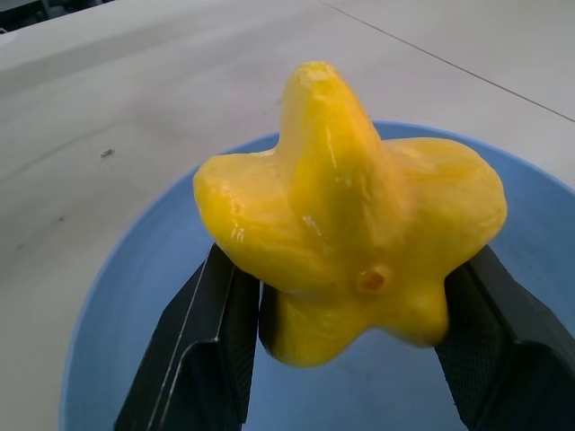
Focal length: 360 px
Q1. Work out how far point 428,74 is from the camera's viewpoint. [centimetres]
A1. 27 cm

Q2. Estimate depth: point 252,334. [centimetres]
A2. 7 cm

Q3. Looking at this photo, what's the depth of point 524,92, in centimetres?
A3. 24 cm

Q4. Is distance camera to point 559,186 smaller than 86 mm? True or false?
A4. False

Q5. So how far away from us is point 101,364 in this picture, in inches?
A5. 5 in

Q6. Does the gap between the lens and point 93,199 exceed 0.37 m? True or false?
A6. False

